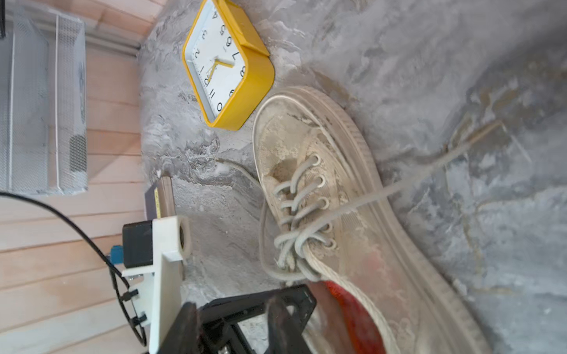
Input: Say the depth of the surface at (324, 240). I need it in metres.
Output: About 0.193 m from the camera.
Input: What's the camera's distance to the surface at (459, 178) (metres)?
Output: About 0.201 m.
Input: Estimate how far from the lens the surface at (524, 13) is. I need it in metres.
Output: 0.179 m from the camera.
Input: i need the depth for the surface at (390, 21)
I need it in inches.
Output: 8.8 in, roughly.
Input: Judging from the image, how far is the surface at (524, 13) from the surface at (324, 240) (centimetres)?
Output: Looks like 17.2 cm.
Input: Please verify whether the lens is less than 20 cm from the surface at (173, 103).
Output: Nope.
